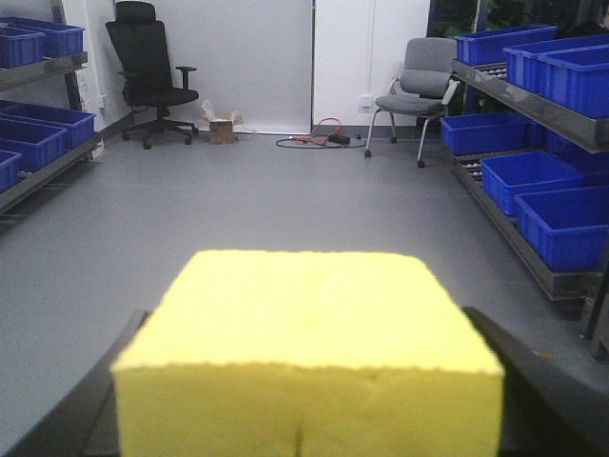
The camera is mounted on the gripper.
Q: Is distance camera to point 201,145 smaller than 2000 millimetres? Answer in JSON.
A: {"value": false}
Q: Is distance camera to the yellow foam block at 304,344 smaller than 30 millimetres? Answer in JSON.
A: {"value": false}
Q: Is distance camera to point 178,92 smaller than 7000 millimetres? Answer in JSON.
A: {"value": true}
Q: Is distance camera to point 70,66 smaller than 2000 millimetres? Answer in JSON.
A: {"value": false}
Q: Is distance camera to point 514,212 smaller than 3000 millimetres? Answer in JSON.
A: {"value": true}
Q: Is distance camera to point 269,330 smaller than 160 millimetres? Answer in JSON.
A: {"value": true}
